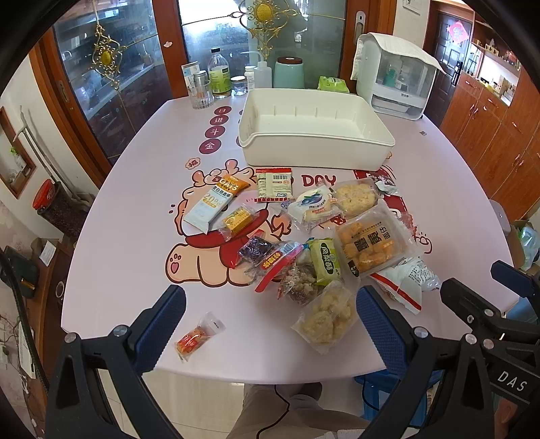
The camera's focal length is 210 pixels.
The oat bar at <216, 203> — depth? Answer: 34.7 cm
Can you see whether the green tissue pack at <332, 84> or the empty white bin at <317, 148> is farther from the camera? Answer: The green tissue pack
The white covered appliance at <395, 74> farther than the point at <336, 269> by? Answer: 17.3 cm
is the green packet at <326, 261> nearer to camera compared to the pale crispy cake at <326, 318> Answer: No
